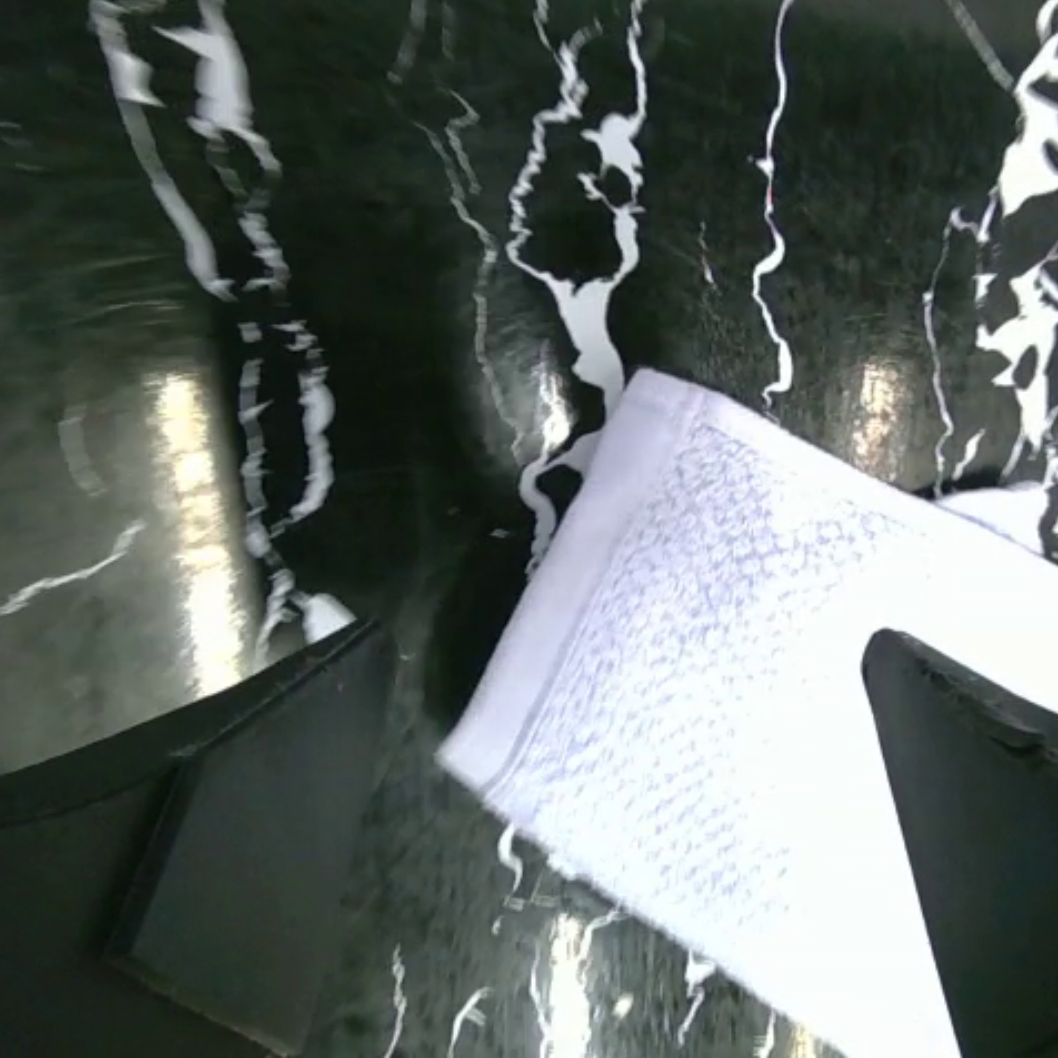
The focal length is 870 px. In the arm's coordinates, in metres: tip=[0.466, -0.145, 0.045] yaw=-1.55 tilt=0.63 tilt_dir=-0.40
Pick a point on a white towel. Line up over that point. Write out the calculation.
White towel: pixel (670, 725)
Going straight down, the gripper lands at: (602, 604)
Gap right in the image ≈ 0.015 m
Gap up in the image ≈ -0.030 m
Image right, in the arm's axes = (cos(yaw), sin(yaw)) = (cos(-1.55), sin(-1.55)) = (0.021, -1.000)
Image up, in the arm's axes = (-sin(yaw), cos(yaw)) = (1.000, 0.021)
Move = gap right * image right + gap up * image up = 0.015 * (0.021, -1.000) + (-0.030) * (1.000, 0.021) = (-0.030, -0.016) m
Goal = tip + move = (0.466, -0.145) + (-0.030, -0.016) = (0.436, -0.161) m
Distance to move = sqrt((-0.030)^2 + (-0.016)^2) = 0.034 m
Already lined up (within 0.02 m)? 0.034 >= 0.02, so no
